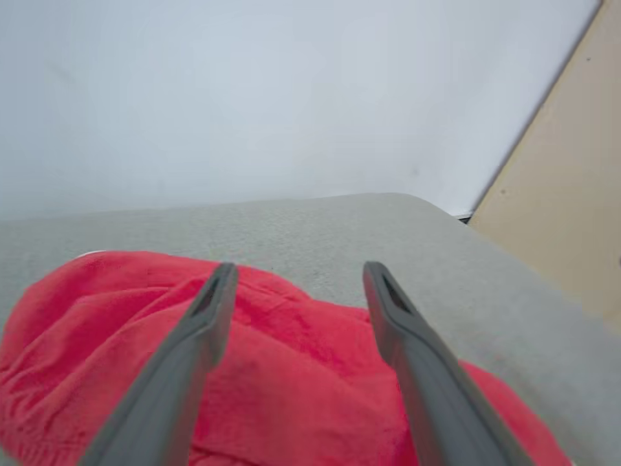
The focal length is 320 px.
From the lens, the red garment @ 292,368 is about 0.159 m away.
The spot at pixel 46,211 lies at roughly 0.488 m from the camera.
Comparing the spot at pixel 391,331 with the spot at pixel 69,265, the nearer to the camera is the spot at pixel 391,331.
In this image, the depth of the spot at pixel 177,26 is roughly 0.444 m.
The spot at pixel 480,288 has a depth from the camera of 0.408 m.
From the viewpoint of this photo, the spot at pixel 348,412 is 0.151 m away.
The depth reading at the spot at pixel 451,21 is 0.733 m.
